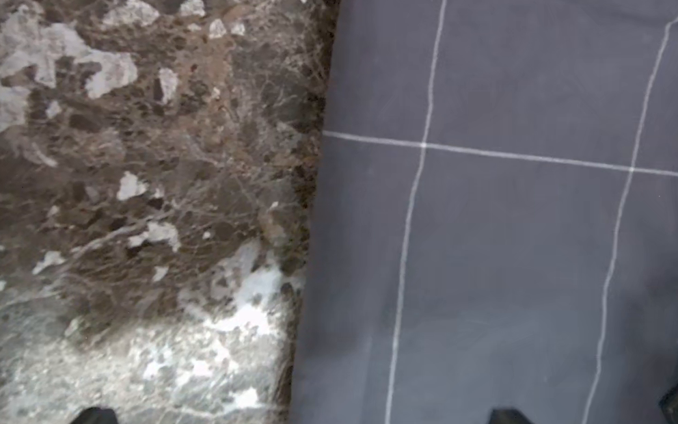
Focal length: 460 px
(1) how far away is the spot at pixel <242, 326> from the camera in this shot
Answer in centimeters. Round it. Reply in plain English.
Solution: The distance between the lens and the spot at pixel <242, 326> is 15 centimeters.
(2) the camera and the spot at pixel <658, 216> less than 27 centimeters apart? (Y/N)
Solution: Y
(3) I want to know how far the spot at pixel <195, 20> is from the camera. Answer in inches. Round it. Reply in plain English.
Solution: The distance between the lens and the spot at pixel <195, 20> is 5 inches.
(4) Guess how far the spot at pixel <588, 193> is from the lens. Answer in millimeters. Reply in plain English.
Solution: Looking through the camera, the spot at pixel <588, 193> is about 156 millimeters away.
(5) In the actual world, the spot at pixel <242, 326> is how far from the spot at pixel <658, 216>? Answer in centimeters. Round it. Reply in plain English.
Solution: The Euclidean distance from the spot at pixel <242, 326> to the spot at pixel <658, 216> measures 15 centimeters.
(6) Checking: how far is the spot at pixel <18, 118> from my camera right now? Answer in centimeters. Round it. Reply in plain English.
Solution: Seen from the camera, the spot at pixel <18, 118> lies at a depth of 12 centimeters.
